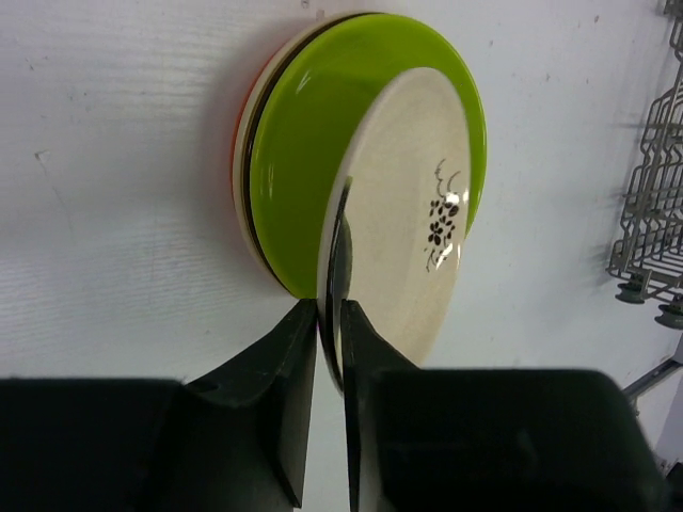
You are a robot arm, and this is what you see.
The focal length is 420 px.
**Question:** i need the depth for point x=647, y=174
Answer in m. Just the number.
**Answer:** 0.463

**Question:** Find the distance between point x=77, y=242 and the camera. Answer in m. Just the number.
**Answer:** 0.178

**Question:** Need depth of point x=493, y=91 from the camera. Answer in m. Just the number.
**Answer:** 0.290

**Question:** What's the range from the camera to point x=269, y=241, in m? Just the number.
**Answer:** 0.181

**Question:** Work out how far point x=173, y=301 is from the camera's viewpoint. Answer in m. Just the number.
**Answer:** 0.210

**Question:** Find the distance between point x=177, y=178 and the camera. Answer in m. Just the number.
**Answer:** 0.193

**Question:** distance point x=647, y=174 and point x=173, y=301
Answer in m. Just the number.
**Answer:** 0.510

